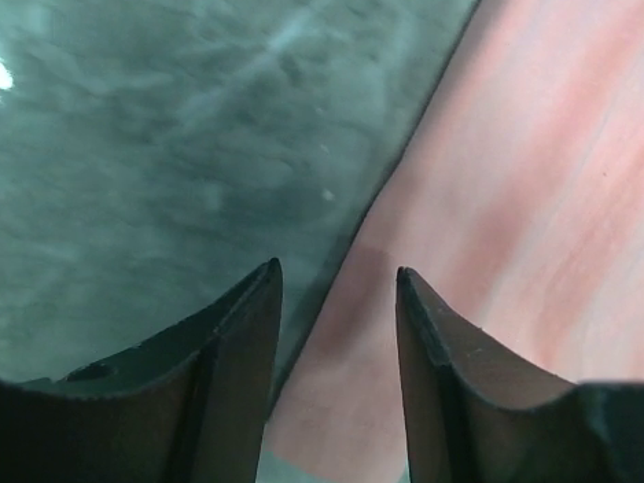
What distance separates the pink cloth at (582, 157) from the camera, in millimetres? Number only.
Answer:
187
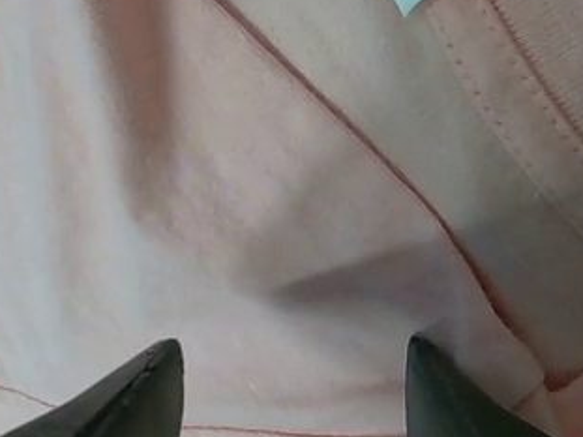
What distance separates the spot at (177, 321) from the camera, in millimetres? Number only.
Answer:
185
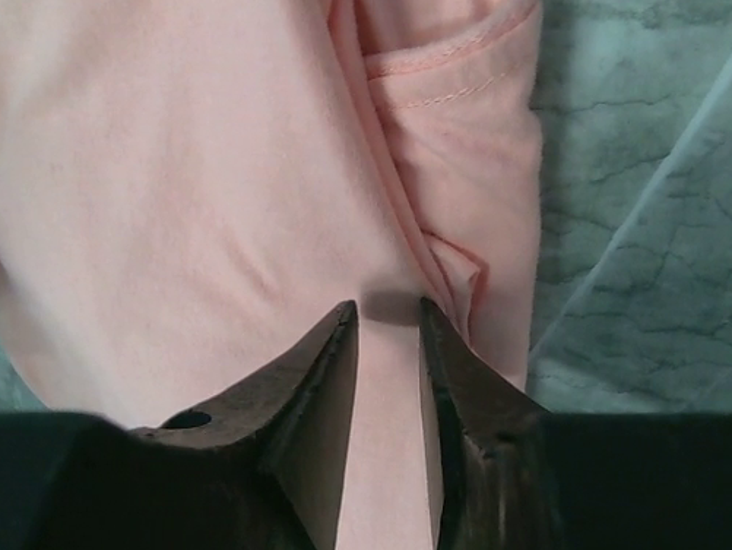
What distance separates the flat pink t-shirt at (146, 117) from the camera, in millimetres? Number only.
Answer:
162
